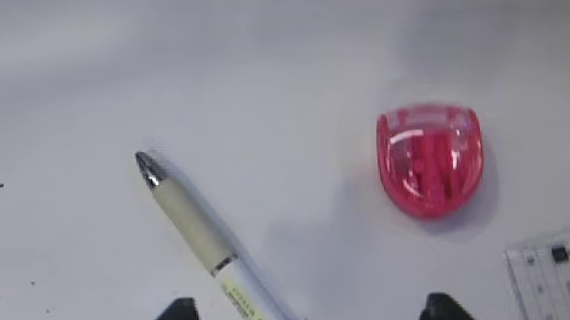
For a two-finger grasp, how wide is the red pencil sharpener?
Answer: 0.037 meters
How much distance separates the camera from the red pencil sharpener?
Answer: 0.216 meters
